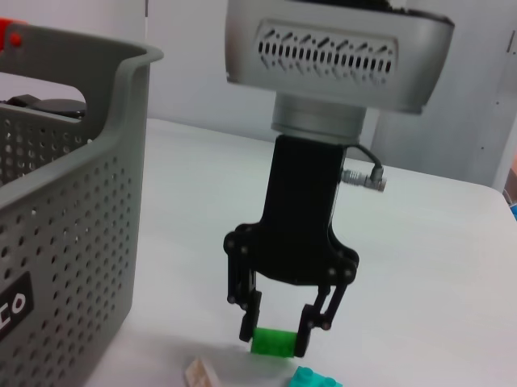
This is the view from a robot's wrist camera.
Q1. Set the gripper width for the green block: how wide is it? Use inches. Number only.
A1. 0.7

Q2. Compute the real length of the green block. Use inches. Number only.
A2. 1.1

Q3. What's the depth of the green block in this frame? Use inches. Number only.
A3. 13.5

